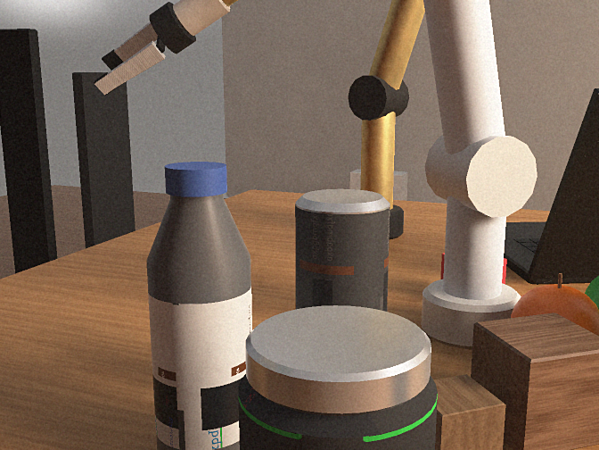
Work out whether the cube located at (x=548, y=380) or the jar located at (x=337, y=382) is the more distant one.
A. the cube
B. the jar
A
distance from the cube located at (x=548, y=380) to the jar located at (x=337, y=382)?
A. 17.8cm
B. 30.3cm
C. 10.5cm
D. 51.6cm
A
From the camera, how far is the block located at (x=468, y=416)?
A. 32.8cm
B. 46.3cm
A
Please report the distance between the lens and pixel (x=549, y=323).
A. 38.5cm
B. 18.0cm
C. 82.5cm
A
